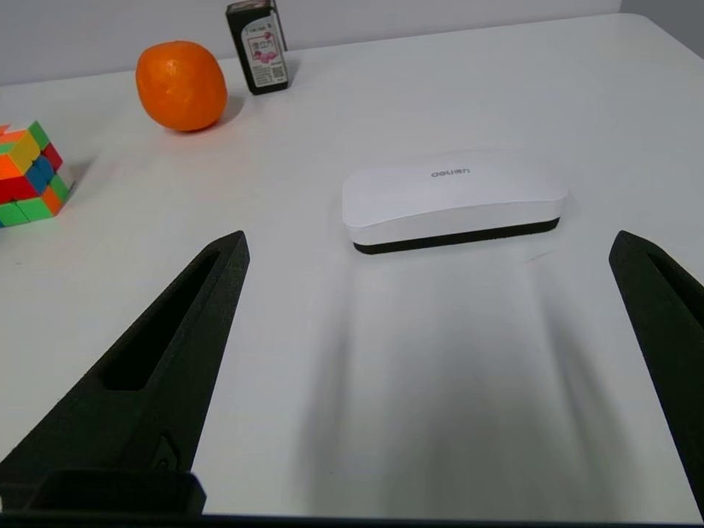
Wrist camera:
1. How far is the spot at (42, 119) from where the picture was taken, in cm? Number only.
49.1
2. For this image, is the spot at (392, 161) less than 68 cm away from the camera? Answer yes or no.
Yes
3. Measure the spot at (686, 228) to the spot at (69, 353), straight line. Give it in cm. Number only.
33.6
4. Would you say the spot at (516, 325) lies more than 40 cm from where the camera is? Answer yes or no.
No
5. How much more remote from the camera is the spot at (69, 353) than the spot at (473, 436), in cm? Number only.
6.5
